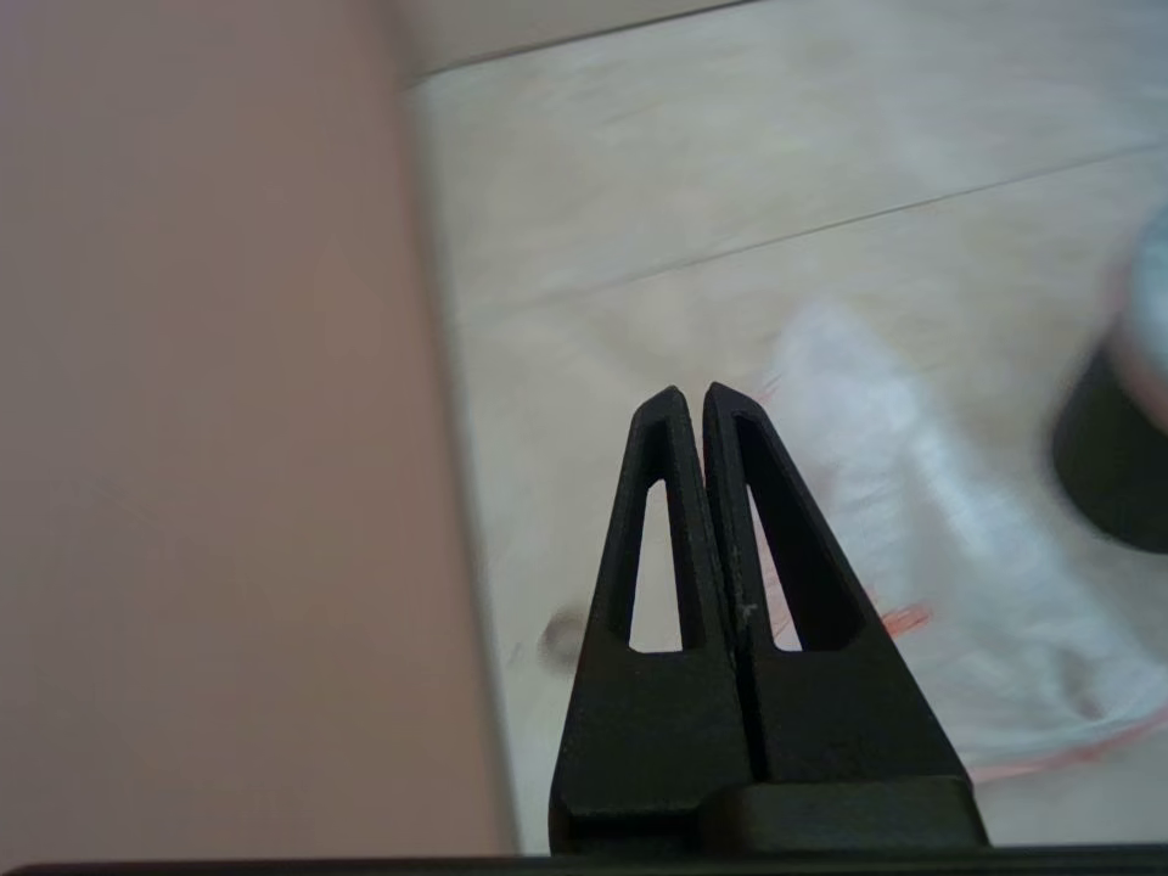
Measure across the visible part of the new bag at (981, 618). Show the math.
Real size ≈ 40.4 cm
Edge pixels: (769, 373), (1099, 753)
Apparent size = √((1099 − 769)² + (753 − 373)²) = 503 px
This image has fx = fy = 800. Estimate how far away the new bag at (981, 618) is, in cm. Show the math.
Depth = focal length × real size ÷ apparent size = 800 × 40.4 ÷ 503 = 64.3 cm
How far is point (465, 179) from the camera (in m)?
1.108
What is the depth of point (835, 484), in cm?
68.8
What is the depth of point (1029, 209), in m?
1.010
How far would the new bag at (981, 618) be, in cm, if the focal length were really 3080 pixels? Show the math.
Depth = focal length × real size ÷ apparent size = 3080 × 40.4 ÷ 503 = 247.4 cm
